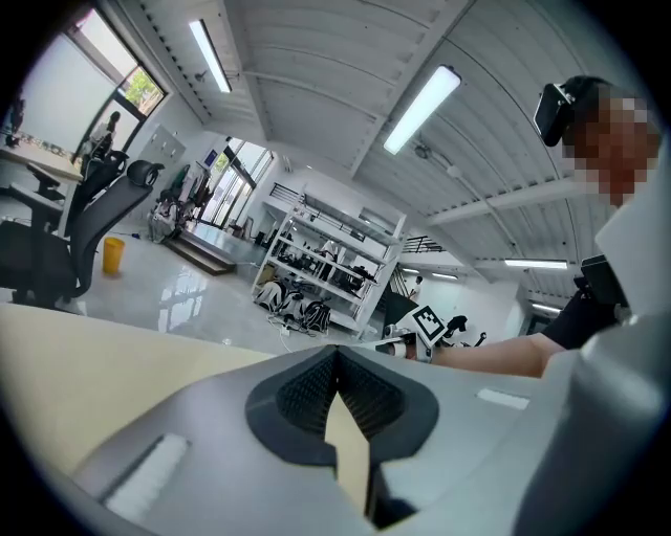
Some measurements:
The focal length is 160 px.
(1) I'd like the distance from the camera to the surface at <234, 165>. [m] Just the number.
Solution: 4.4
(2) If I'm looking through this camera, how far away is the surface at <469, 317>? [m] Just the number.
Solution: 3.9
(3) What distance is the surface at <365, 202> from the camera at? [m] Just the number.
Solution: 5.6
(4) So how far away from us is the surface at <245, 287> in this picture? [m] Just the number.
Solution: 2.3
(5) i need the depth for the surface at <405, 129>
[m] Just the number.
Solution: 1.2
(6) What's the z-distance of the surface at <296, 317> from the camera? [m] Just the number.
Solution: 2.1
